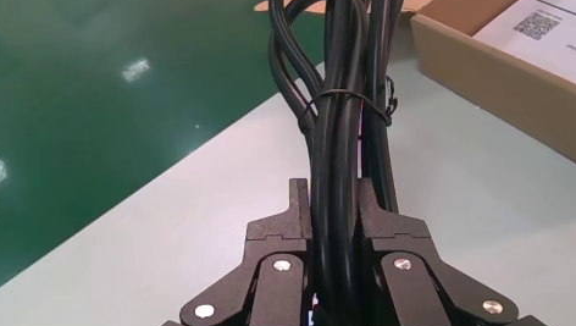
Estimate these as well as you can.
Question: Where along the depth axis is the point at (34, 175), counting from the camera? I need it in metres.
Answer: 0.509

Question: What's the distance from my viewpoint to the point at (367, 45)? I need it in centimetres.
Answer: 16.4

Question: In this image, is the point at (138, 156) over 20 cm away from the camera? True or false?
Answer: true

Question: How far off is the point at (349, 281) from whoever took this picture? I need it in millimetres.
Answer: 140

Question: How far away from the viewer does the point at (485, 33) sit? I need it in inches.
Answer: 15.5

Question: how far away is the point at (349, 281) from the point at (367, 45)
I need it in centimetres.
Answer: 7.2

